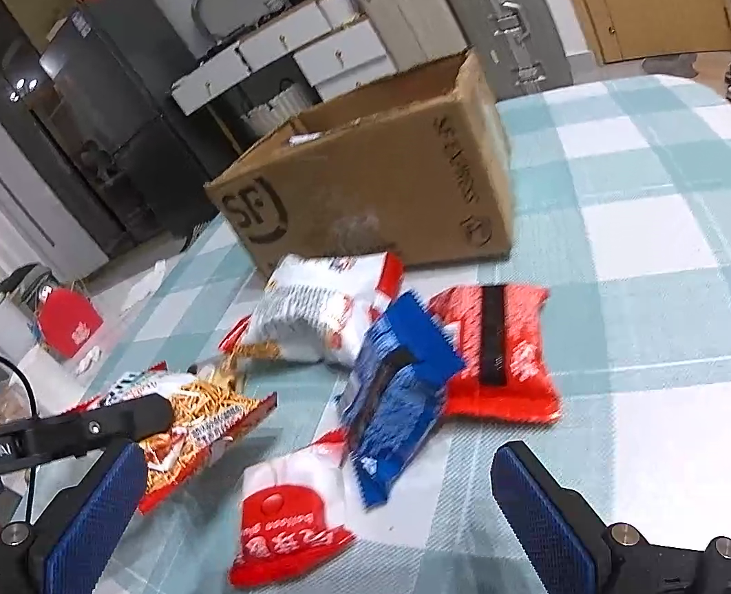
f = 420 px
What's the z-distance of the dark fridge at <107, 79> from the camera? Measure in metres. 1.674m
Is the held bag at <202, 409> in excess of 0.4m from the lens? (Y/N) N
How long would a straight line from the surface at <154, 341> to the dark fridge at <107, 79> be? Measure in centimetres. 205.3cm
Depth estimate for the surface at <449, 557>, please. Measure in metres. 0.141m
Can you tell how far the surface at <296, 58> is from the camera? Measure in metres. 1.549m
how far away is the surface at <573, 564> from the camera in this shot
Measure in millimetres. 65mm
